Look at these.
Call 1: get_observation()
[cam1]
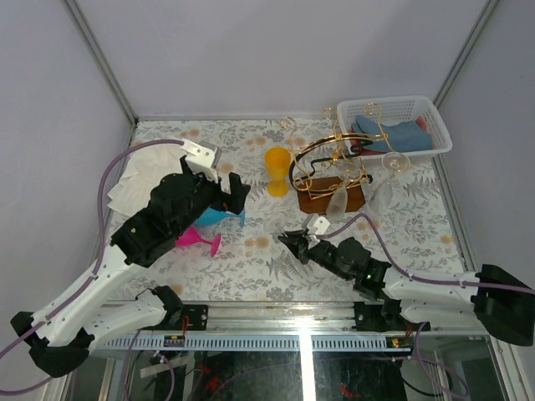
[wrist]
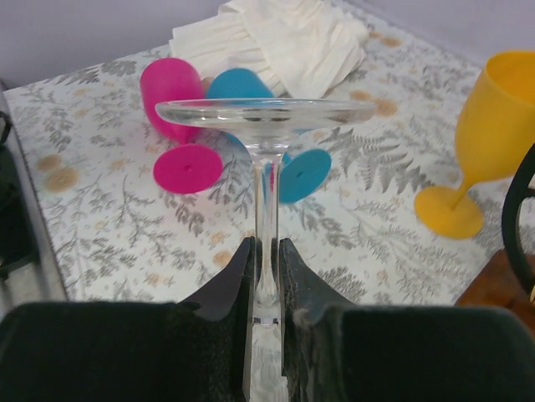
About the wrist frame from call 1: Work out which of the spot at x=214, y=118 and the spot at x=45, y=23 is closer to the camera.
It's the spot at x=214, y=118.
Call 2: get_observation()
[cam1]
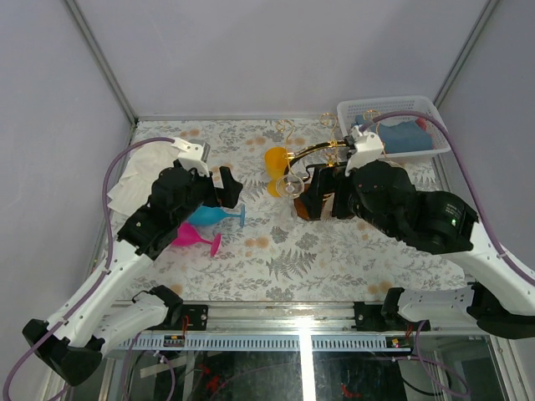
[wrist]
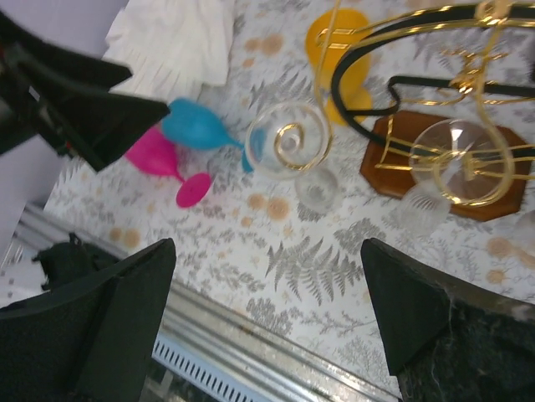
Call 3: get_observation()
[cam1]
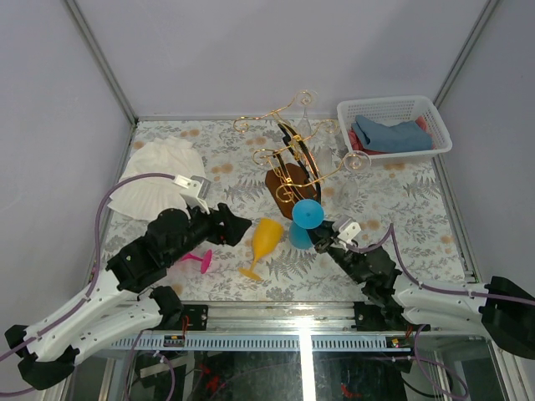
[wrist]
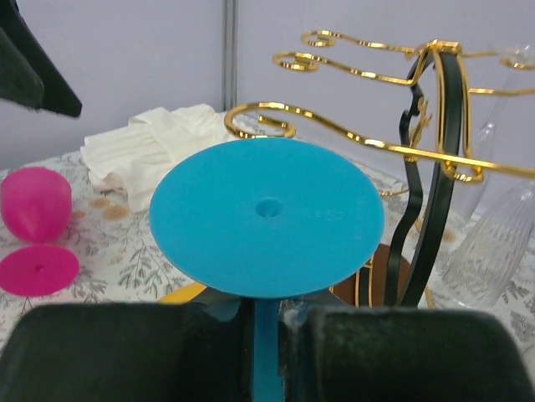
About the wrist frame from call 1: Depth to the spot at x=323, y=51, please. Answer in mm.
I'd say 525 mm.
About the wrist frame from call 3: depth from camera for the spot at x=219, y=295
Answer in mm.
Approximately 84 mm.
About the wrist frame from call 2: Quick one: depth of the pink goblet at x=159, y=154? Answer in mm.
It's about 562 mm away.
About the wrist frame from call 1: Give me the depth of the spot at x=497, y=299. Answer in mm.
I'd say 289 mm.
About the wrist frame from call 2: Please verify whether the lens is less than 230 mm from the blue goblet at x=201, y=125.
No.
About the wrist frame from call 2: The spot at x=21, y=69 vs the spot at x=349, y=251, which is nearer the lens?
I'd say the spot at x=21, y=69.
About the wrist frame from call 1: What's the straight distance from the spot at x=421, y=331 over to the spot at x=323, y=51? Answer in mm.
It's about 562 mm.
